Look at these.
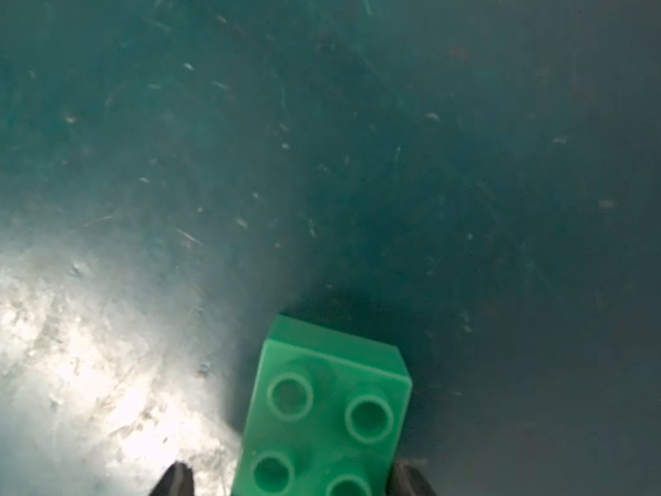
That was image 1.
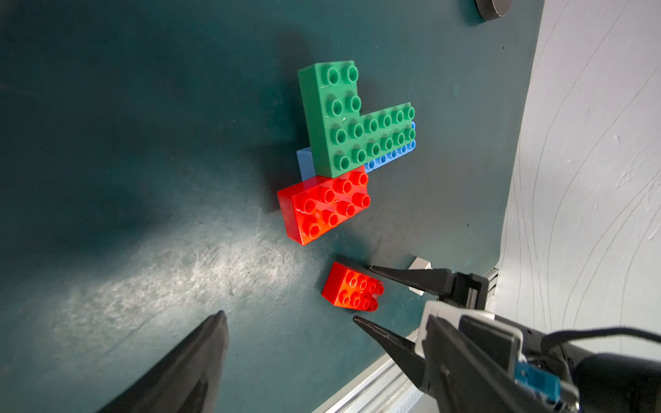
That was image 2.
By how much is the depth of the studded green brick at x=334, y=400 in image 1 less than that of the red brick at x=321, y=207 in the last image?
0.056 m
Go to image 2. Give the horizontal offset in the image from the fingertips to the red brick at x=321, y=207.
0.004 m to the left
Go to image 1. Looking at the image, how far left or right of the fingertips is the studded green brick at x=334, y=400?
0.012 m to the right
